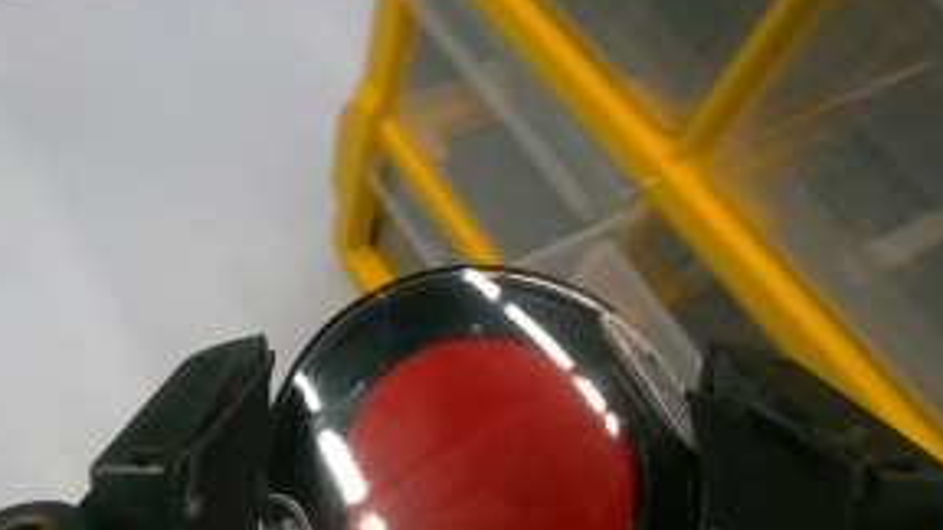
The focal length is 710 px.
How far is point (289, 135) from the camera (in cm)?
45.4
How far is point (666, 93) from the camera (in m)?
0.189
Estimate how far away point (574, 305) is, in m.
0.092
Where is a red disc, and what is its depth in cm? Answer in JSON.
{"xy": [492, 502], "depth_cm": 8.2}
